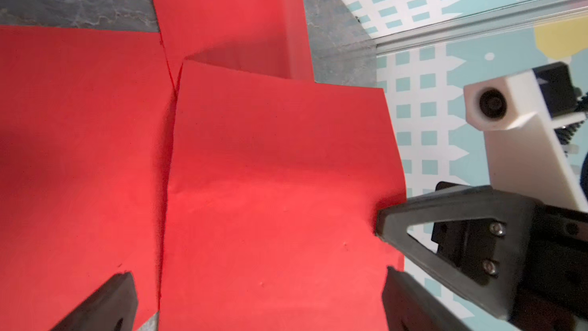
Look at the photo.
How far to the side of the end effector does the wall-side red paper near (287,169) lie? Report lengths in cm. Round it. Leave out the unit. Count left as positive. -2
In the direction the gripper is pointing, how far off is the wall-side red paper near (287,169)? Report lengths in cm. Round it. Leave out the unit. 7
